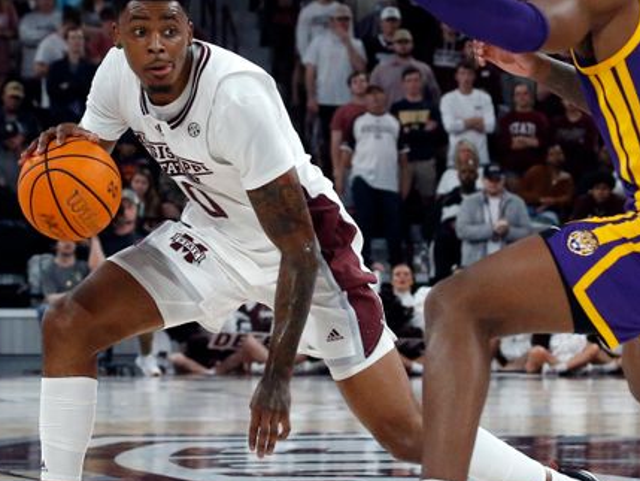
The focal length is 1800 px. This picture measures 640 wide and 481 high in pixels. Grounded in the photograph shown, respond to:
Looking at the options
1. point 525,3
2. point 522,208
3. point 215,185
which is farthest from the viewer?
point 522,208

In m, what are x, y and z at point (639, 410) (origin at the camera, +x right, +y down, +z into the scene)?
(2.20, 1.17, 12.33)

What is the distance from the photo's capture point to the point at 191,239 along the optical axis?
5745 mm

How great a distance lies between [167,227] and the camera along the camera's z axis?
5757 millimetres

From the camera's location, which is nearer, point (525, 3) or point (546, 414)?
point (525, 3)

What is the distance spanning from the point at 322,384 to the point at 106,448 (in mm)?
6169

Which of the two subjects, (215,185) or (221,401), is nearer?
(215,185)

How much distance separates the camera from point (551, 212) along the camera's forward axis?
1755 cm

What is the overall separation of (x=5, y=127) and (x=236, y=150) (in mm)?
12099

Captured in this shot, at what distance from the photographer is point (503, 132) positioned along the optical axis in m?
18.1

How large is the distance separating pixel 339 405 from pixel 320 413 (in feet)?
2.48

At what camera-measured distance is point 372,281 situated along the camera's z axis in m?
5.77

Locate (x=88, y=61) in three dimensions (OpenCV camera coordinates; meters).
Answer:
(-2.23, -1.72, 17.51)

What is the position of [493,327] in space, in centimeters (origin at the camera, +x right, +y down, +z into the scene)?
(46, 23, 477)

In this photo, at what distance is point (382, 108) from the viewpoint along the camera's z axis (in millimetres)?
17280

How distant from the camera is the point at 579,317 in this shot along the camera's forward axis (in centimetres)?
481

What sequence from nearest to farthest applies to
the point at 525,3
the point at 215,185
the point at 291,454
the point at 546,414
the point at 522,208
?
1. the point at 525,3
2. the point at 215,185
3. the point at 291,454
4. the point at 546,414
5. the point at 522,208

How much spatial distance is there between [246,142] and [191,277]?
1.71 feet

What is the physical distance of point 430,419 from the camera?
4686 millimetres

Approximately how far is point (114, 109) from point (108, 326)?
76 centimetres

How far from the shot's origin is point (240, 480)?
789 cm

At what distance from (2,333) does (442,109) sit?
4.81 metres

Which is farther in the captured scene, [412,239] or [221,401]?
[412,239]
